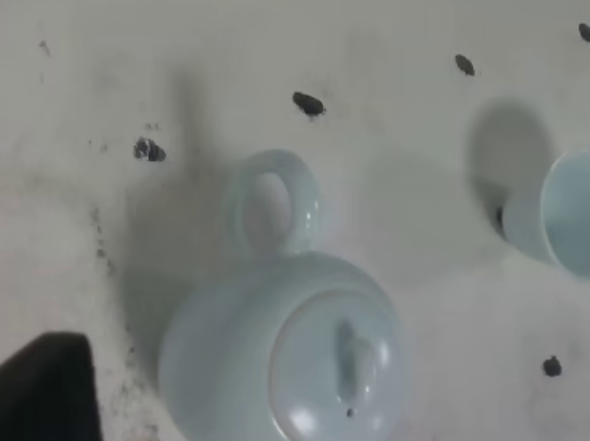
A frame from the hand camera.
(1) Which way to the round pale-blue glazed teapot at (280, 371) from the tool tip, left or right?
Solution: left
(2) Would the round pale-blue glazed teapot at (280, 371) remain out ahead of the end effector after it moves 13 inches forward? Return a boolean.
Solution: false
